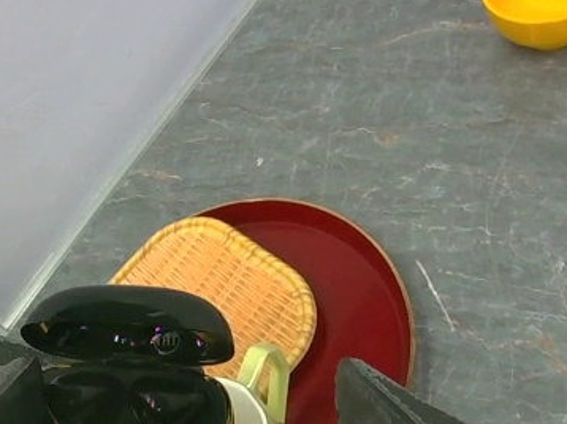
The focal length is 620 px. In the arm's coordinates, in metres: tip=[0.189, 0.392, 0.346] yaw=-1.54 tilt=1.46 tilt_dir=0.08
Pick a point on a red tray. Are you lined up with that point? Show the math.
Red tray: pixel (366, 321)
Where the gripper would land if lowered vertically: (194, 379)
Gap right in the picture ~ 0.001 m
Gap up in the picture ~ 0.183 m
Picture right, in the arm's axes = (cos(yaw), sin(yaw)) = (cos(-1.54), sin(-1.54)) = (0.031, -1.000)
Picture up, in the arm's axes = (-sin(yaw), cos(yaw)) = (1.000, 0.031)
Move = gap right * picture right + gap up * picture up = 0.001 * (0.031, -1.000) + 0.183 * (1.000, 0.031) = (0.183, 0.005) m
Goal = tip + move = (0.189, 0.392) + (0.183, 0.005) = (0.372, 0.397) m
Length of the move = sqrt(0.183**2 + 0.005**2) = 0.183 m
Lined up (within 0.02 m)? 0.183 >= 0.02, so no
